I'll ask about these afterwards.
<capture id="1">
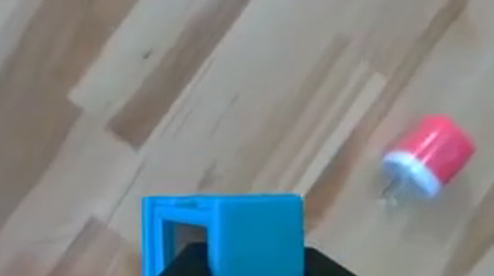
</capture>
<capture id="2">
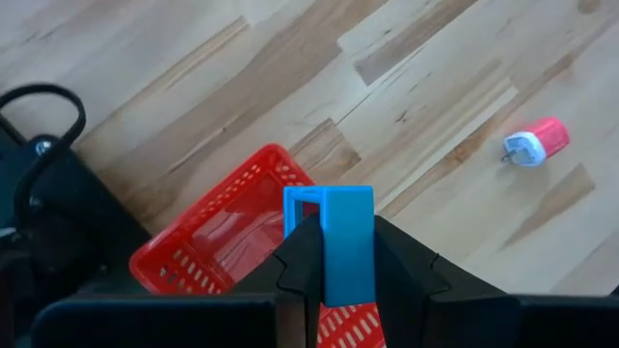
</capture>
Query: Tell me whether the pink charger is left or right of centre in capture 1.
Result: Right.
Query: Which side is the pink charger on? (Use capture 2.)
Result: Right.
